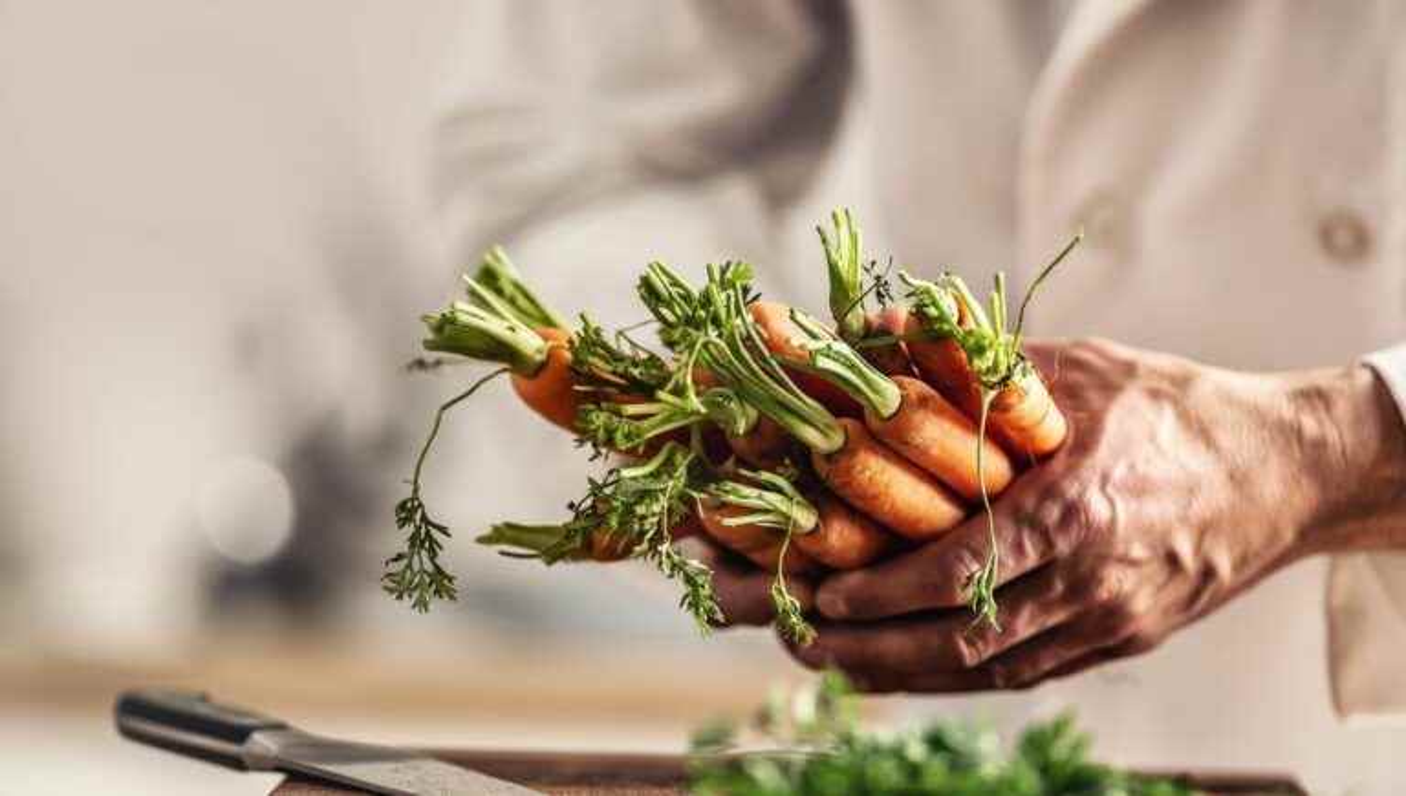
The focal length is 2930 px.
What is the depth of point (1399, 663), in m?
1.118
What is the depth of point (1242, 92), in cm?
119.8
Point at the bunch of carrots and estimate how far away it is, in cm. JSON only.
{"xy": [757, 419], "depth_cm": 92.3}
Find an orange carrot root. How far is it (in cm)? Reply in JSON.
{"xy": [1009, 407], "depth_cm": 92.5}
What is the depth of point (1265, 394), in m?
1.009
